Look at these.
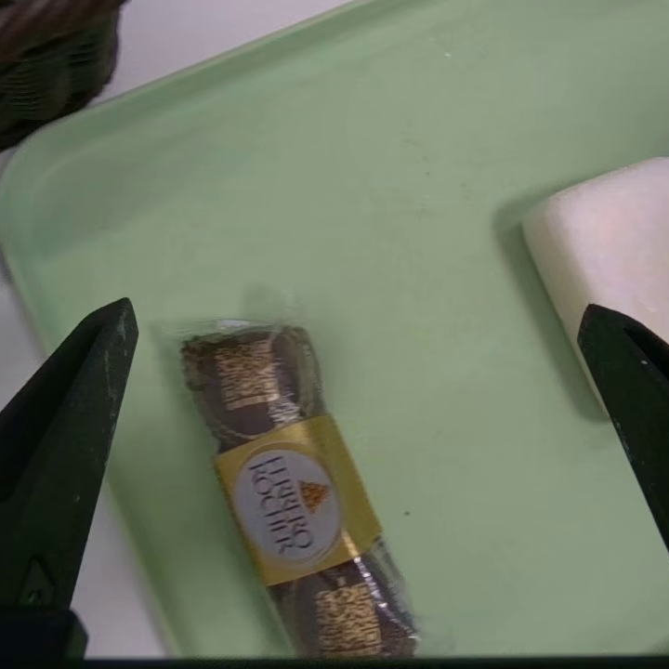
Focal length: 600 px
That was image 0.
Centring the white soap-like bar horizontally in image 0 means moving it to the left.
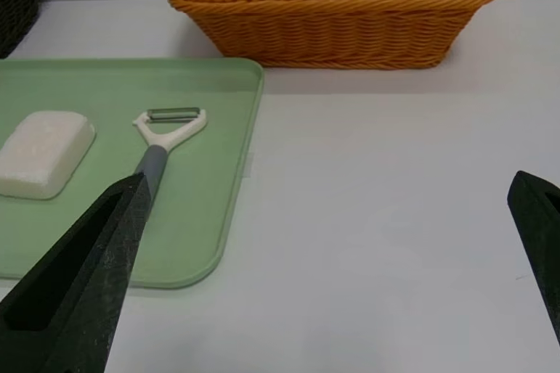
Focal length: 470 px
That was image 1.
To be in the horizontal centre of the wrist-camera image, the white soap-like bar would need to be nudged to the right.
